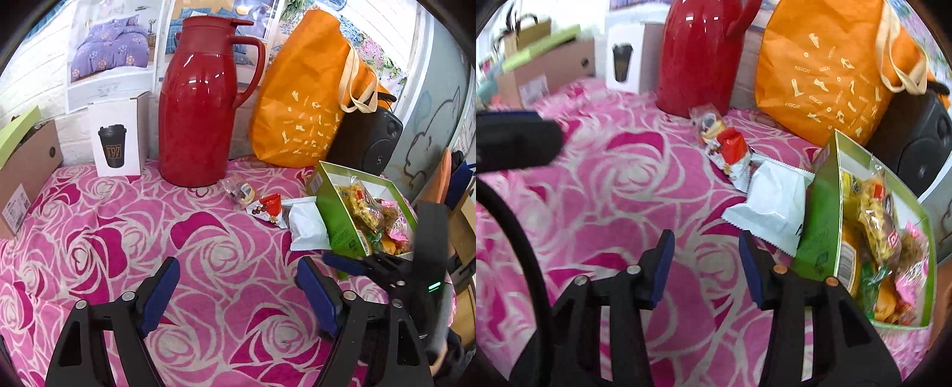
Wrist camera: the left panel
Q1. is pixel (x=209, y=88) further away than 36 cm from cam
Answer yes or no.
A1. no

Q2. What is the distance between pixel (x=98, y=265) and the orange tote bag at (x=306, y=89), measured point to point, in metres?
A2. 0.429 m

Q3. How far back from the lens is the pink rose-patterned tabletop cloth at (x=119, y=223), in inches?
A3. 8.7 in

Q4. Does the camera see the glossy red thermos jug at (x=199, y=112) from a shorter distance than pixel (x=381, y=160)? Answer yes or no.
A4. yes

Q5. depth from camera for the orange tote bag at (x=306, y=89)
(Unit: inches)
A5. 10.5 in

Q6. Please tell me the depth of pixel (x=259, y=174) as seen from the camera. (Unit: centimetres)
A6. 36.5 cm

